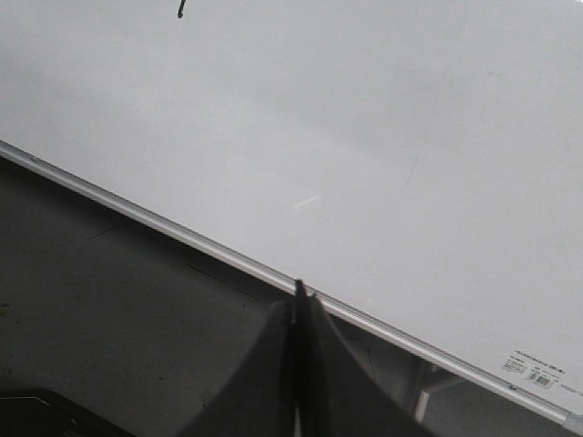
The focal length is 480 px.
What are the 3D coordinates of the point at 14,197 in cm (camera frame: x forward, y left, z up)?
(120.9, 69.5, 5.3)

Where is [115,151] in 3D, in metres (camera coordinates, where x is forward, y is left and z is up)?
(0.471, 0.173, 0.066)

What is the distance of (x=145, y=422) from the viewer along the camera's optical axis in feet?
3.379

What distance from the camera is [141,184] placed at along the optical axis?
0.480m

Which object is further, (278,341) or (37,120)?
(37,120)

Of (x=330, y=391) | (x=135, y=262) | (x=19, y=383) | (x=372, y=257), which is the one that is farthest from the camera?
(x=135, y=262)

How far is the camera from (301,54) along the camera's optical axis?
1.233ft

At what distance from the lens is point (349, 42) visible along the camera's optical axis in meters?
0.362

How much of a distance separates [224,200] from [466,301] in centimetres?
24.0

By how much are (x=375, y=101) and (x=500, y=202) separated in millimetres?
127

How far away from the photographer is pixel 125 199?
0.496 m

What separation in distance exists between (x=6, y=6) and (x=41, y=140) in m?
0.127

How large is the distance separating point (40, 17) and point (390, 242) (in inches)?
14.62

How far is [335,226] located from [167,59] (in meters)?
0.208

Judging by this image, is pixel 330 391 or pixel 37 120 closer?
pixel 330 391

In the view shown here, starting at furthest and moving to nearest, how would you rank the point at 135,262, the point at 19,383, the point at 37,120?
the point at 135,262
the point at 19,383
the point at 37,120

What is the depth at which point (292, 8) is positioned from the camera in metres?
0.363

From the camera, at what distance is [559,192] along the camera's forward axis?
36.6 cm

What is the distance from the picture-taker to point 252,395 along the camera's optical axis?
7.5cm

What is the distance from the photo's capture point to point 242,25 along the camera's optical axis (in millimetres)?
379

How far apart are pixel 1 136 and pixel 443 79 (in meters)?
0.442

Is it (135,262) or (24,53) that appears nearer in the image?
(24,53)

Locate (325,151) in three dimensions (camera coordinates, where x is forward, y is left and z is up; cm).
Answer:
(40.7, -2.9, 5.7)
